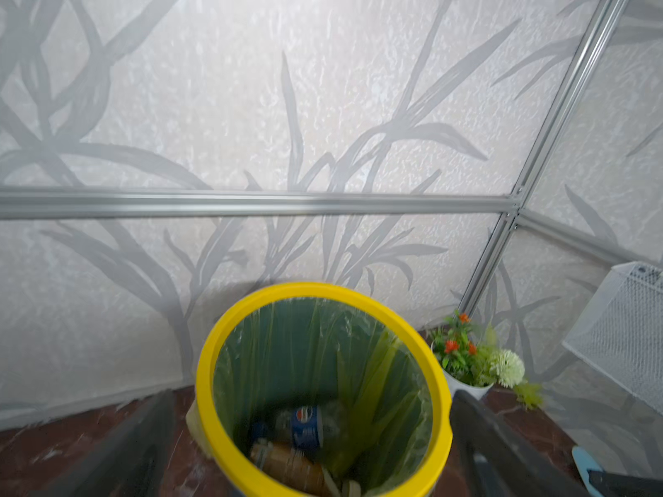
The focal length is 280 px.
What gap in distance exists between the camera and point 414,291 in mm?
804

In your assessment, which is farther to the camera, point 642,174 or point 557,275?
point 557,275

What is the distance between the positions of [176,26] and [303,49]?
0.561 feet

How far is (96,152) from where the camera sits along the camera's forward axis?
1.170ft

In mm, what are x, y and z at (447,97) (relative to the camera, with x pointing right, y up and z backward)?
(221, 272, -554)

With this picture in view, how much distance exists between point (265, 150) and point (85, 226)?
0.956 feet

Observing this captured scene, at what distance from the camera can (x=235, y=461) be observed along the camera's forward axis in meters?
0.215

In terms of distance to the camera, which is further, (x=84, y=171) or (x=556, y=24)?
(x=556, y=24)

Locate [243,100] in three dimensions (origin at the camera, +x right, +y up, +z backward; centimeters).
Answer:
(-13.2, 20.7, -40.7)

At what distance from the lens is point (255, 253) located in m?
0.535

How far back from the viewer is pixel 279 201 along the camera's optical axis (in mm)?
469

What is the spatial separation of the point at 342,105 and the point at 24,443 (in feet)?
2.467

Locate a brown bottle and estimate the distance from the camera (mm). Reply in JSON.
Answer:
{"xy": [285, 467], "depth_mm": 341}

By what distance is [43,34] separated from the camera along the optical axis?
0.289m

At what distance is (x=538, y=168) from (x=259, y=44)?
696 millimetres

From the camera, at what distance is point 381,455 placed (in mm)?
381

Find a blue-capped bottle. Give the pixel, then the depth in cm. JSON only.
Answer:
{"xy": [305, 425], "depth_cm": 42.4}

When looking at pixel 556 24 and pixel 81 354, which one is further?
pixel 556 24

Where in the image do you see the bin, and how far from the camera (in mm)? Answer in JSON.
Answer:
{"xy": [204, 387], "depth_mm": 258}

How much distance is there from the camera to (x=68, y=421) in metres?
0.467
